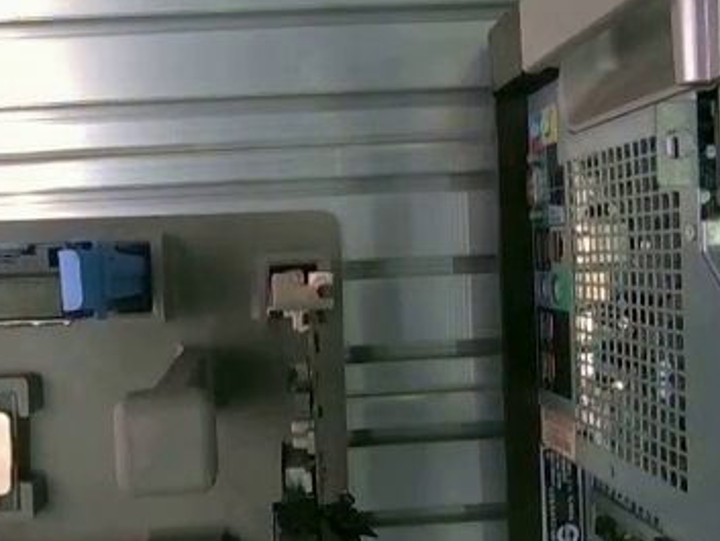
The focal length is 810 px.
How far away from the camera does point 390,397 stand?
387 millimetres

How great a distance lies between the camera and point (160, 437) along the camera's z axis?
0.228 m

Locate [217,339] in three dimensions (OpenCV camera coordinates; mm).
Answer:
(-67, 32, 370)

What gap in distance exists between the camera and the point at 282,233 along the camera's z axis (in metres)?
0.375

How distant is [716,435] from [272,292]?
136mm

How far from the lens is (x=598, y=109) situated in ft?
0.996

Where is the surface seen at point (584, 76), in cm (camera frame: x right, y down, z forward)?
(8.4, -7.3, 31.2)

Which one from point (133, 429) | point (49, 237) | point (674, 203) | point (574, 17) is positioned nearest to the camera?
point (133, 429)

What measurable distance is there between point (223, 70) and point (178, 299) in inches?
4.31

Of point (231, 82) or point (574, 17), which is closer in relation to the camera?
point (574, 17)

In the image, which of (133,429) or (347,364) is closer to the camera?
(133,429)

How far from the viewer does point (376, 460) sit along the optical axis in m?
0.386

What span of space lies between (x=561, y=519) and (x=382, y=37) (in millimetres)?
239

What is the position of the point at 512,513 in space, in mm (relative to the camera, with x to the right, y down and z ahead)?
(70, 112, 378)

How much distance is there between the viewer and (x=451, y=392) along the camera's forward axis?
0.390 m

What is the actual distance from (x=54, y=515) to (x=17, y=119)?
186 millimetres

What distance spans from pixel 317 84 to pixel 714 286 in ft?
0.689

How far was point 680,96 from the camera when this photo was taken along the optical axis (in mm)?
247

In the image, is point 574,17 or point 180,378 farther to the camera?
point 574,17

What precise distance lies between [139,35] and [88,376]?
0.161m

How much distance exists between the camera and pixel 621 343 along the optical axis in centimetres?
29.6

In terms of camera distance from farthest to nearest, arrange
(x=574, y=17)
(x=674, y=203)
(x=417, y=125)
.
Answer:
(x=417, y=125) > (x=574, y=17) > (x=674, y=203)

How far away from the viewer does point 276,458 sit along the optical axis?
0.375m
